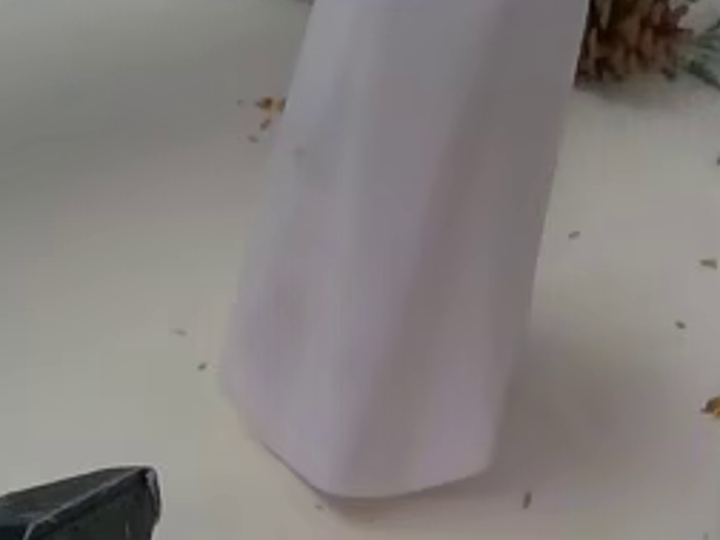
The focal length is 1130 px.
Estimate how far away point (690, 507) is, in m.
0.304
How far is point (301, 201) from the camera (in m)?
0.227
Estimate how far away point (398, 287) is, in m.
0.228
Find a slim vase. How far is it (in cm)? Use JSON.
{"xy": [398, 170], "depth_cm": 21.0}
